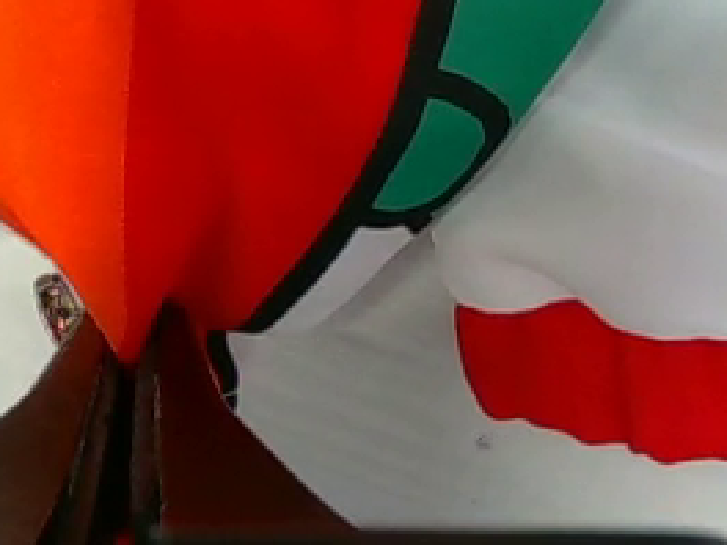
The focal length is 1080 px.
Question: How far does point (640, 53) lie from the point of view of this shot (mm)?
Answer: Around 145 millimetres

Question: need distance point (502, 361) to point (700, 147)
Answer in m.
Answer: Around 0.041 metres

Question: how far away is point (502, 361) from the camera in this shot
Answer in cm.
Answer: Around 16.4 centimetres

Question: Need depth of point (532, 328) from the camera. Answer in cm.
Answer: Around 16.0 centimetres

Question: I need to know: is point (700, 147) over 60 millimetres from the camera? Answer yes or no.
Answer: Yes

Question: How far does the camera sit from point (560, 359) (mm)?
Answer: Around 162 millimetres

